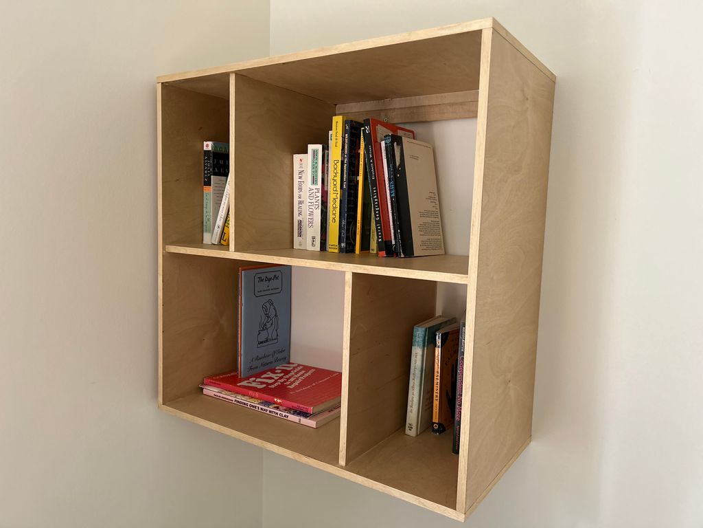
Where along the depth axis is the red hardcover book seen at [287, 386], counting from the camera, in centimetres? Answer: 149
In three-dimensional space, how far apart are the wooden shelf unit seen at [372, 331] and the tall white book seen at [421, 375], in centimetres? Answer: 13
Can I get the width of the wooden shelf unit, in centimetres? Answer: 66
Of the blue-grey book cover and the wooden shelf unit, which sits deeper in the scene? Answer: blue-grey book cover
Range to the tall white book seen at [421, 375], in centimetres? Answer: 130
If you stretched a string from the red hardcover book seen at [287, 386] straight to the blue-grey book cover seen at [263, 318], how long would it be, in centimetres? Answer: 17
